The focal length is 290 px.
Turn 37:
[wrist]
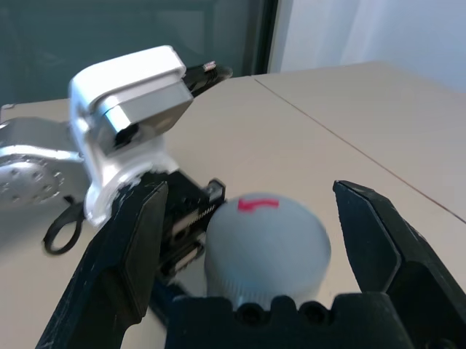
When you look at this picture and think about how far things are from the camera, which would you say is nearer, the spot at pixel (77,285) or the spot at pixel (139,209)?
spot at pixel (77,285)
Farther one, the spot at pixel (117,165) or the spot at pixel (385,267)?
spot at pixel (117,165)
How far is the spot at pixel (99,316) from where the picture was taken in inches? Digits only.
2.7
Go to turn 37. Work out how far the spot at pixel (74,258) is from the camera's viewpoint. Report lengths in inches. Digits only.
13.1
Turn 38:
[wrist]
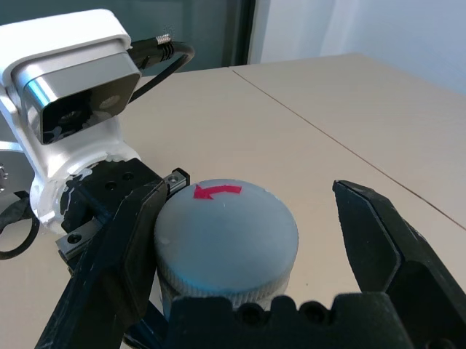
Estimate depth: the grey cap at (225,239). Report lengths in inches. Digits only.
3.6
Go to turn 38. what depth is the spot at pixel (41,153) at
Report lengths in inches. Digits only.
5.0
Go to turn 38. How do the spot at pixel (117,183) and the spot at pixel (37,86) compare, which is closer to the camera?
spot at pixel (37,86)
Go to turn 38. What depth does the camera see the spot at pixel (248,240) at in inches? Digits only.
3.6
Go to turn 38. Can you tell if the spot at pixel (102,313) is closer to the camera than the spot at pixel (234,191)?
Yes.
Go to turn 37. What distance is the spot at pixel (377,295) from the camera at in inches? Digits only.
2.4
